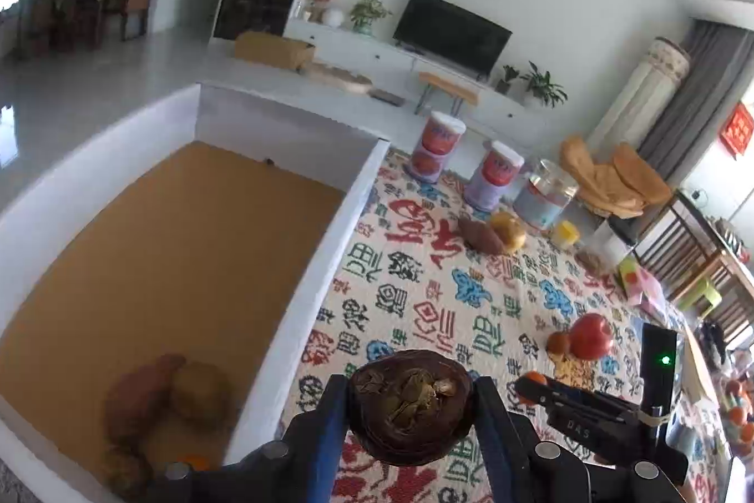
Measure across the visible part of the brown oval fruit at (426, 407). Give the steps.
Physical span ≈ 4.0 cm
Opposite edges: (351, 407), (471, 407)
Span in pixels = 471 - 351 = 120 px
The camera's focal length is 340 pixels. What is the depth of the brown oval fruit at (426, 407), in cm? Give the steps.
Distance = focal length * physical span / span in pixels = 340 * 4.0 / 120 = 11.3 cm
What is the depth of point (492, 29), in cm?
203.4
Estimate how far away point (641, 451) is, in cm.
18.6
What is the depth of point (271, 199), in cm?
39.3
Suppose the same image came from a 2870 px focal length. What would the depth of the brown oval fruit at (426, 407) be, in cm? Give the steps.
Distance = focal length * physical span / span in pixels = 2870 * 4.0 / 120 = 95.7 cm
